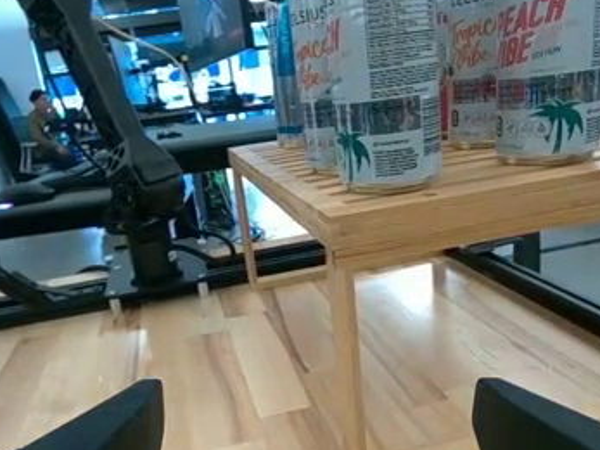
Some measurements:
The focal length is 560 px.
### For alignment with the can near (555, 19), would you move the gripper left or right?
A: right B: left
A

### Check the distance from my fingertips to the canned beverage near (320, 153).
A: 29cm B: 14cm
A

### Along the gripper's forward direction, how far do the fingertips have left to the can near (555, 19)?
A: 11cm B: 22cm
B

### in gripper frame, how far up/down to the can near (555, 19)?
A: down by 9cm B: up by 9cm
B

